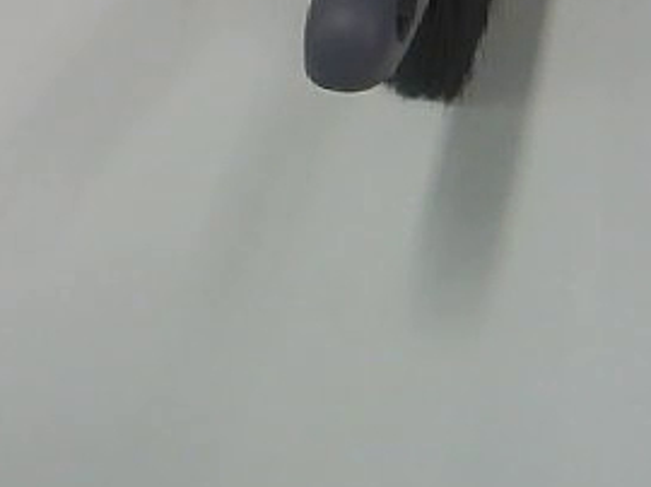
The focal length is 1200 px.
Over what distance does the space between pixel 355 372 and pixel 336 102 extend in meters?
0.138

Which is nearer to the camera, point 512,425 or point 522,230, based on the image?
point 512,425

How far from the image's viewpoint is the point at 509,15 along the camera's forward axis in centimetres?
54.5

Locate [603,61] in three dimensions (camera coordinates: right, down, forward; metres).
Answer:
(0.120, -0.078, 0.525)

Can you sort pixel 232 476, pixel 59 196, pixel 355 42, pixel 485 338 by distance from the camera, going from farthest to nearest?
pixel 59 196 → pixel 485 338 → pixel 232 476 → pixel 355 42

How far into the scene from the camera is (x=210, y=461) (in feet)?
1.281

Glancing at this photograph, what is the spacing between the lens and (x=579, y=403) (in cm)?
40.6

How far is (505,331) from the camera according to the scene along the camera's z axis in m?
0.426

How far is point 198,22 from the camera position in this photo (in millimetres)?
540

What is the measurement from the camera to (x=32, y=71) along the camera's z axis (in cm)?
51.6

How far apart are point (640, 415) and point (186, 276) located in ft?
0.550

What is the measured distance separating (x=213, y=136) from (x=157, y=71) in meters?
0.048

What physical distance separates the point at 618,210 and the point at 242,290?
0.487 feet

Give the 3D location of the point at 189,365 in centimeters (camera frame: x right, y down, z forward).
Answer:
(-4.7, 4.2, 41.6)

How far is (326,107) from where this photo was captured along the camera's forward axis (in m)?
0.503

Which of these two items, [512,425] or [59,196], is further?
[59,196]

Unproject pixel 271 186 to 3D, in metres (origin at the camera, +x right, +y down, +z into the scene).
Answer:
(-0.021, -0.022, 0.472)

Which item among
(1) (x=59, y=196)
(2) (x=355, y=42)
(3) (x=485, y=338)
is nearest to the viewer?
(2) (x=355, y=42)

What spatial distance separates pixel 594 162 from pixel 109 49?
0.211 meters

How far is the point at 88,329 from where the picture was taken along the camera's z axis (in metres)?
0.426

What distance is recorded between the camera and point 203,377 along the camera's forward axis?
0.412 metres

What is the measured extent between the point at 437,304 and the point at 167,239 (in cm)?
10.5

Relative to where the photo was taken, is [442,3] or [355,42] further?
[442,3]
